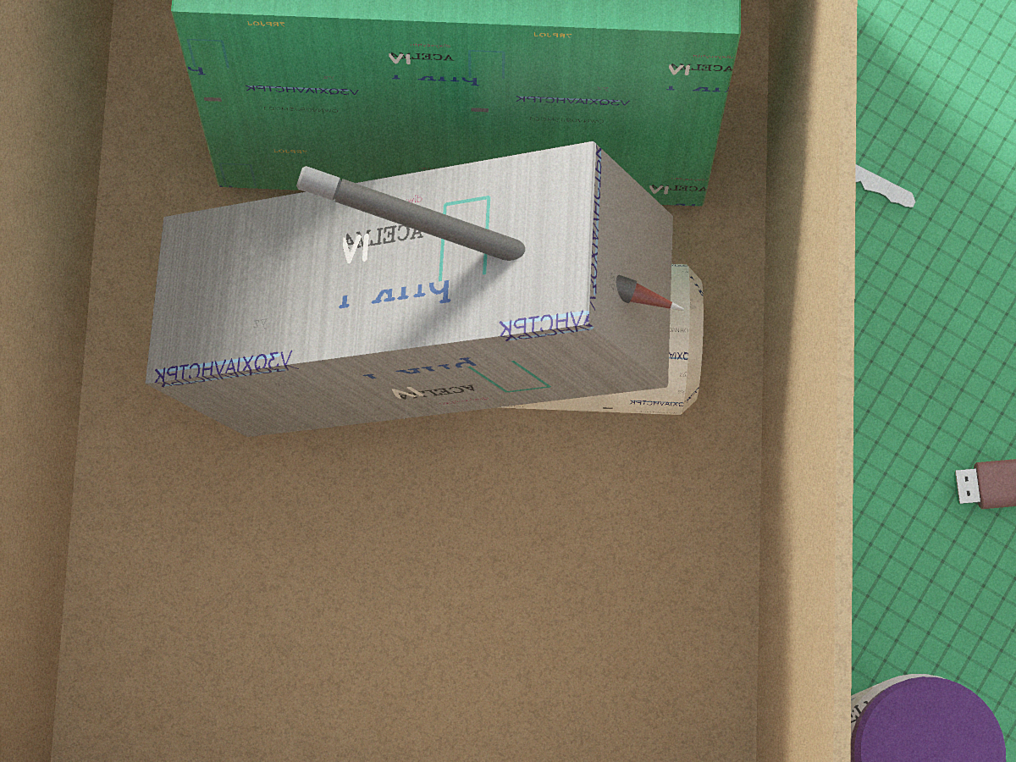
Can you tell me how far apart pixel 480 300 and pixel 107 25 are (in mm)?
271

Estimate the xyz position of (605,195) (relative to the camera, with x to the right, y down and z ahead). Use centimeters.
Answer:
(3.5, -6.6, 78.8)

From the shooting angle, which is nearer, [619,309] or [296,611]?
[619,309]

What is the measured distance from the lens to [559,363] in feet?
2.630

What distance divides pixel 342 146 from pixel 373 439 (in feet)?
0.409

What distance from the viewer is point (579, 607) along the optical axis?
3.010ft

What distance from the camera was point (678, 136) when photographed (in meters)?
0.884

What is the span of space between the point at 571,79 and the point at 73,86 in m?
0.207

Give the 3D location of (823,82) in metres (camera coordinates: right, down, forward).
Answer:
(0.112, -0.106, 0.780)

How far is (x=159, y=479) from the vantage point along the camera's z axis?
0.928 meters

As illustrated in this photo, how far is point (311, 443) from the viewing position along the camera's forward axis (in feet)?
3.056

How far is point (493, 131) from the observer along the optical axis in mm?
886

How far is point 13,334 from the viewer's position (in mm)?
808

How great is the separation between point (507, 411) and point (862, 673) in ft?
0.603

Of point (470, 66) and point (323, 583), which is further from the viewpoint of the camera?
point (323, 583)

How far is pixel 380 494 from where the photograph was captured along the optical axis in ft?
3.042

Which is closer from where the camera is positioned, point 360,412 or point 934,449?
point 360,412

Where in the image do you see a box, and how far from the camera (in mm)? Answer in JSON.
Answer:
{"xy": [414, 300], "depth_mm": 800}
